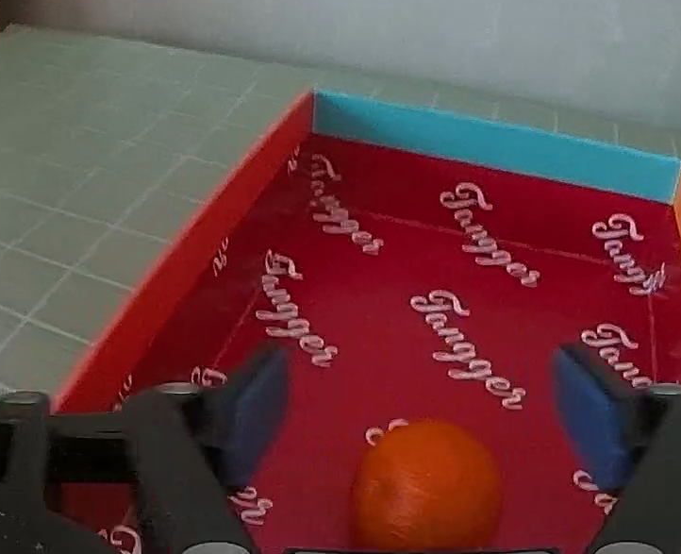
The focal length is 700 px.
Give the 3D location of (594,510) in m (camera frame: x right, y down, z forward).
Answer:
(0.078, 0.076, 0.205)

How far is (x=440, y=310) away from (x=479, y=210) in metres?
0.06

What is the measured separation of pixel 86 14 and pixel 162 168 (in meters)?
0.28

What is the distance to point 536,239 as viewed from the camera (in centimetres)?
30.4

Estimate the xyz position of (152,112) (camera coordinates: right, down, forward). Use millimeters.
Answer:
(-112, -94, 398)

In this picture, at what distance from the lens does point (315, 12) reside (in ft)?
1.55

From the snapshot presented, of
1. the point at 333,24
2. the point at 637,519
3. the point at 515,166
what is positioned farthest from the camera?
the point at 333,24

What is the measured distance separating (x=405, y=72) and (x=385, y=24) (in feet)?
0.12

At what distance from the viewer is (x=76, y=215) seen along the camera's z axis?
0.32 m

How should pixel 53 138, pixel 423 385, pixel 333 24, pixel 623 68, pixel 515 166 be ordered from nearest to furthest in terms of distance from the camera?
pixel 423 385, pixel 515 166, pixel 53 138, pixel 623 68, pixel 333 24

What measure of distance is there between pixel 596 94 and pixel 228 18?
0.27 metres

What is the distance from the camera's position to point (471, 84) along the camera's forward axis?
0.46m

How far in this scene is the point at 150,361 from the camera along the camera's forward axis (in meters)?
0.20

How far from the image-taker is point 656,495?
7.2 cm

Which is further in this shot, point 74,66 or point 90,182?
point 74,66

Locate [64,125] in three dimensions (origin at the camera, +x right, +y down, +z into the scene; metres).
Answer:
(-0.162, -0.083, 0.382)

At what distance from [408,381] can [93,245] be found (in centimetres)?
15.2

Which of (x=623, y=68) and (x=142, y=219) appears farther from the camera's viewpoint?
(x=623, y=68)

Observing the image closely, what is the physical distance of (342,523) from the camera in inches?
7.97

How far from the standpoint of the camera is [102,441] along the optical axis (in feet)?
0.30

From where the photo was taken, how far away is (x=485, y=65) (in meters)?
0.45

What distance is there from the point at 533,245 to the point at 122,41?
0.34 metres
